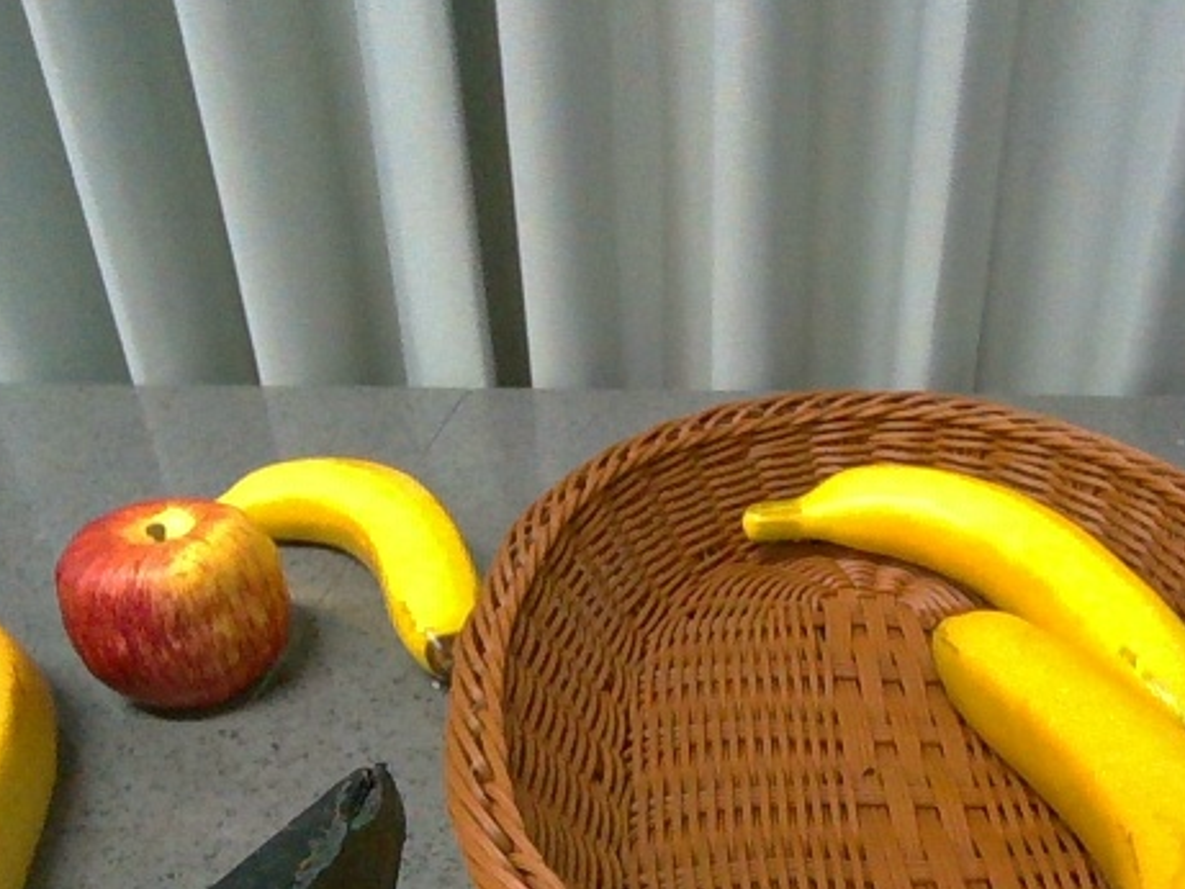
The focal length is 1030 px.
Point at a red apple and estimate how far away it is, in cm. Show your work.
Position in the image: (170, 584)
Edges: (157, 501), (192, 707)
Apparent span = √((192 - 157)² + (707 - 501)²) = 209 px
Real span ≈ 7.3 cm
Depth = focal length · real span / apparent span = 1030 · 7.3 / 209 = 36.0 cm
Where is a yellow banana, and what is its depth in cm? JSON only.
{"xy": [960, 525], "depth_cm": 38.9}
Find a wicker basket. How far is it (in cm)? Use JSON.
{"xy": [736, 826], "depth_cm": 29.9}
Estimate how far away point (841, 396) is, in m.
0.44
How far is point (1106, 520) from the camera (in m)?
0.39
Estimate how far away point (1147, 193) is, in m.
0.59
